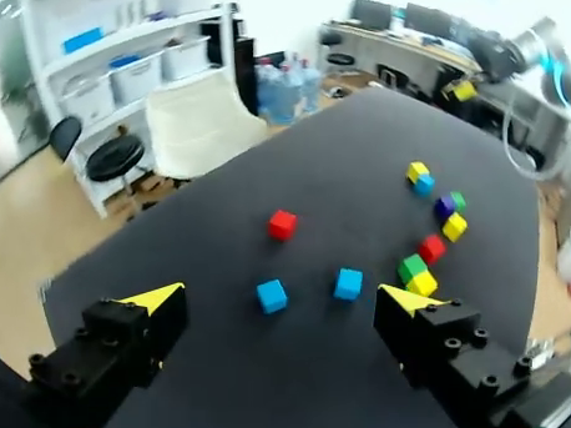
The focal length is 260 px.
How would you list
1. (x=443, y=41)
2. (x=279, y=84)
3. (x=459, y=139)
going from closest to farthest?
1. (x=459, y=139)
2. (x=279, y=84)
3. (x=443, y=41)

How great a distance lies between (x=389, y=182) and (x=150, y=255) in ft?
1.530

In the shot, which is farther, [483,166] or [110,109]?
[110,109]

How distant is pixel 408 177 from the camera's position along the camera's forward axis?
516mm

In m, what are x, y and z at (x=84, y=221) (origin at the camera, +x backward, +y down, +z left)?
(-1.382, 0.081, 1.345)

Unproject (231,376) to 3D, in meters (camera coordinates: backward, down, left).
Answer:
(-0.271, 0.199, 0.064)

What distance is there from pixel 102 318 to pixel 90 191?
1.638m

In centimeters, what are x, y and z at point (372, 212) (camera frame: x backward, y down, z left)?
(-45.0, -0.1, -15.4)

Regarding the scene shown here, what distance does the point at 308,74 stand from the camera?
199.6 cm

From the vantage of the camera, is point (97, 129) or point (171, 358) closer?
point (171, 358)

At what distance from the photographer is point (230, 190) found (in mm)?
485

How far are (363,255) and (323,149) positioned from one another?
283mm

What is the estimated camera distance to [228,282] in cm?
36.0

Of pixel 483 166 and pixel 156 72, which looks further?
pixel 156 72

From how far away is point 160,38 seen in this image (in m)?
1.377

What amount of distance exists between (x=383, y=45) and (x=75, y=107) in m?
3.338

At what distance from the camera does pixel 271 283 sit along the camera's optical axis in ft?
1.086

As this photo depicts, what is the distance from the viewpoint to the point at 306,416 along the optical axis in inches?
9.39

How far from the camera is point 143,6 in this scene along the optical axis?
942 millimetres

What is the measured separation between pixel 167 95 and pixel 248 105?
949mm

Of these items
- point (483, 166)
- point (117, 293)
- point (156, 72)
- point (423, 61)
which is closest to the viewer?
point (117, 293)

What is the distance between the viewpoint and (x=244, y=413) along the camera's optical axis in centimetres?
23.9

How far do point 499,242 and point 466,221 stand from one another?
0.287 ft
